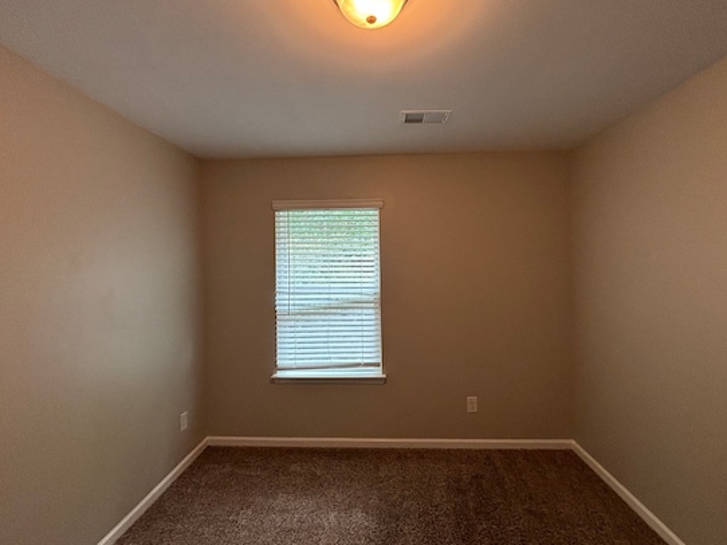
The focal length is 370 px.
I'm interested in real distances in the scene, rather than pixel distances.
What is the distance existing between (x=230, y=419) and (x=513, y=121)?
3184 mm

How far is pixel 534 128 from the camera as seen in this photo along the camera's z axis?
2480 millimetres

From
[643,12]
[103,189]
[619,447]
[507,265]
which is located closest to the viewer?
[643,12]

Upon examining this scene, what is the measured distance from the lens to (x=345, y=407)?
10.3ft

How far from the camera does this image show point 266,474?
109 inches

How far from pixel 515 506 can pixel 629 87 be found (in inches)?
98.2

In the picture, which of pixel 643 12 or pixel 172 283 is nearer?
pixel 643 12

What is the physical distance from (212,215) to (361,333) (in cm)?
162

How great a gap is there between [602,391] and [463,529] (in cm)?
136

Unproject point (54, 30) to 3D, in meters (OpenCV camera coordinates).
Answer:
(-1.16, -0.91, 1.40)

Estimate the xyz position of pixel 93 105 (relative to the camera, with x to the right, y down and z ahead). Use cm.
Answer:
(-143, -89, 198)

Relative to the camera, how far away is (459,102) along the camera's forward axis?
206 cm

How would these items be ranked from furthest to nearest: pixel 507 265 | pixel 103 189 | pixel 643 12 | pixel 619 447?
pixel 507 265
pixel 619 447
pixel 103 189
pixel 643 12

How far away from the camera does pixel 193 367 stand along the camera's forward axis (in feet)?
9.93

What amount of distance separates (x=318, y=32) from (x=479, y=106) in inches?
42.9

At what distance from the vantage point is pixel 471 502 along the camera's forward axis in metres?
2.37

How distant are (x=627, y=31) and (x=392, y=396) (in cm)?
273

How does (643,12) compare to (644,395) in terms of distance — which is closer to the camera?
(643,12)

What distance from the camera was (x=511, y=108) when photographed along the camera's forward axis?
7.01ft

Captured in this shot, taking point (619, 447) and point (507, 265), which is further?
point (507, 265)

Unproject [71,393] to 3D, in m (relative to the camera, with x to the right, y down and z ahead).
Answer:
(-1.41, 0.59, 1.83)

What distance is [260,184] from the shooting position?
3.15m

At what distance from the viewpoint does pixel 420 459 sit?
2930mm
